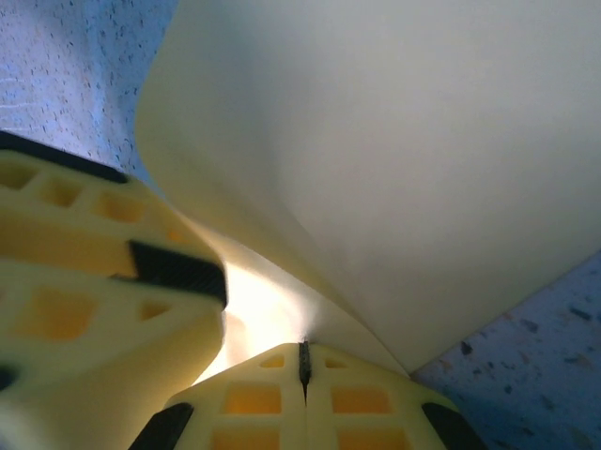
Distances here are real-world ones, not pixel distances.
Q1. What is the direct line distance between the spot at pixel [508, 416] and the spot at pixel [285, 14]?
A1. 8.3 centimeters

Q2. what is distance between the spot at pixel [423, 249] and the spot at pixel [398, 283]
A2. 0.9 centimeters

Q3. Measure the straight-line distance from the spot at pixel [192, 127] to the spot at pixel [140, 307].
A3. 5.6 centimeters

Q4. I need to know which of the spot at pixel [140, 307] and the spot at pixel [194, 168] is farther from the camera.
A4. The spot at pixel [194, 168]

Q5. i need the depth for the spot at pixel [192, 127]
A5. 10.2 centimeters

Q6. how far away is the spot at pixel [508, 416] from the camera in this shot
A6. 6.2 centimeters

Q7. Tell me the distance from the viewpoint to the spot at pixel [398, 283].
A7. 7.0 centimeters

